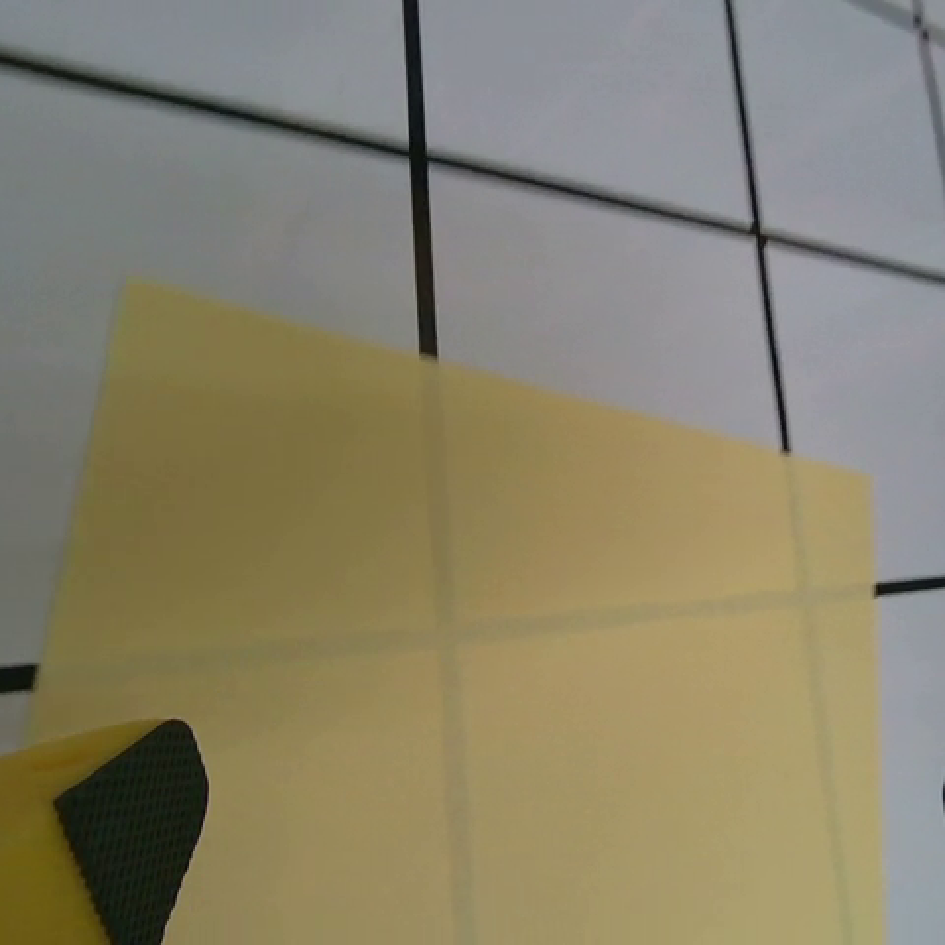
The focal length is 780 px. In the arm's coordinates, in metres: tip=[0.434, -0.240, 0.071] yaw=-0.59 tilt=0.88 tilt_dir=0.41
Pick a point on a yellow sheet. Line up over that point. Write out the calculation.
Yellow sheet: pixel (512, 654)
Going straight down, the gripper lands at: (399, 730)
Offset right in the picture ≈ 0.024 m
Offset up in the picture ≈ 0.013 m
Picture right, in the arm's axes = (cos(yaw), sin(yaw)) = (cos(-0.59), sin(-0.59)) = (0.831, -0.556)
Picture up, in the arm's axes = (-sin(yaw), cos(yaw)) = (0.556, 0.831)
Move = offset right · picture right + offset up · picture up = 0.024 · (0.831, -0.556) + 0.013 · (0.556, 0.831) = (0.027, -0.003) m
Target = tip + move = (0.434, -0.240) + (0.027, -0.003) = (0.461, -0.243) m
Distance to move = √(0.027² + (-0.003)²) = 0.027 m
Lined up to begin with (within 0.02 m)? 0.027 ≥ 0.02, so no
